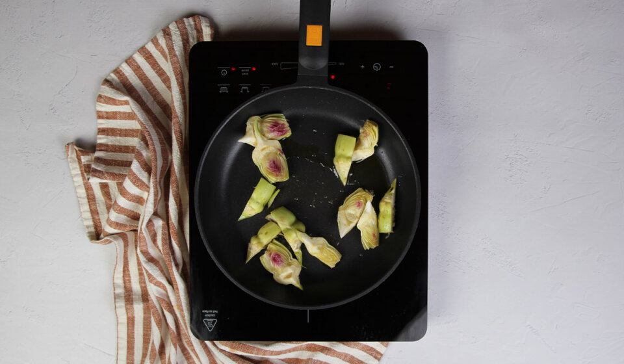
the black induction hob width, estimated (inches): 11
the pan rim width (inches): 10
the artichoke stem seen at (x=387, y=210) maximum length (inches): 3
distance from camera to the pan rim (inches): 31
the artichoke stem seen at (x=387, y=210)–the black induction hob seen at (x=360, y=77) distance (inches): 6
